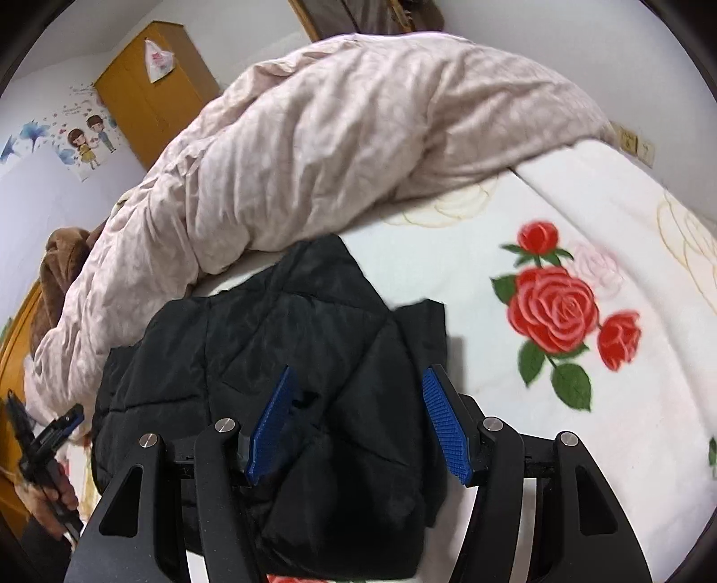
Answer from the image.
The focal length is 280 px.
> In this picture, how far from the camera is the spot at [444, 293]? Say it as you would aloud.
two hundred sixty-nine millimetres
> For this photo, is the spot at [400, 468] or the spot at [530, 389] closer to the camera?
the spot at [400, 468]
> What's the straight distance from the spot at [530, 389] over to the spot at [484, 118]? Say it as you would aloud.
three hundred twenty-six millimetres
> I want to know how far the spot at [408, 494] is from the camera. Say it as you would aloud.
one hundred thirteen millimetres
